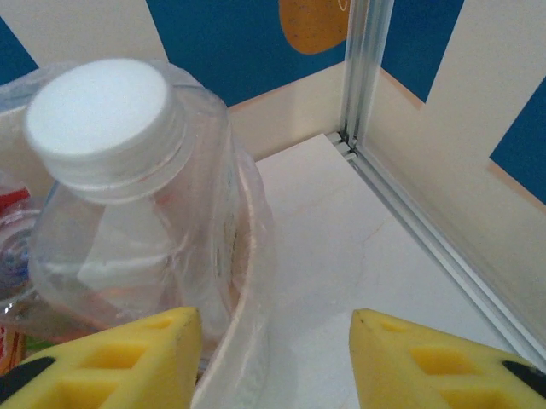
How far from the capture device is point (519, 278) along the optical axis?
422 mm

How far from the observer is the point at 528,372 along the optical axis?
0.06 meters

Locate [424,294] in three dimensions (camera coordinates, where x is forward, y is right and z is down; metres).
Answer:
(0.435, 0.200, 0.117)

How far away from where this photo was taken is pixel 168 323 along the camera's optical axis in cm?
8.1

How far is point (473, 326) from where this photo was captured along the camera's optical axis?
0.41 m

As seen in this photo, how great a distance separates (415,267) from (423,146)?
175 millimetres

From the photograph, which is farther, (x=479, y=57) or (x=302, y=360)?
(x=302, y=360)

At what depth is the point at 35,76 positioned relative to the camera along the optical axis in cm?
25.2

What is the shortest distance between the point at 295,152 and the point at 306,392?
0.37 m

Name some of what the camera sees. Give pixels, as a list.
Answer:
- white-capped bottle (110,213)

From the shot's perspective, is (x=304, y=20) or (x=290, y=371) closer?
(x=290, y=371)

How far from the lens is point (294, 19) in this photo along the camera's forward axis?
42.3cm

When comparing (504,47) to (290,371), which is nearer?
(504,47)

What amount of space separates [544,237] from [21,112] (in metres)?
0.51

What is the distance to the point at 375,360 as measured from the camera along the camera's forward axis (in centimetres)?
7.4

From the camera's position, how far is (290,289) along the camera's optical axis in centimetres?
45.4

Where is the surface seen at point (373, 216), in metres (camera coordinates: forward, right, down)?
(0.506, 0.154, 0.017)

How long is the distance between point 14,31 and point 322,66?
373 millimetres
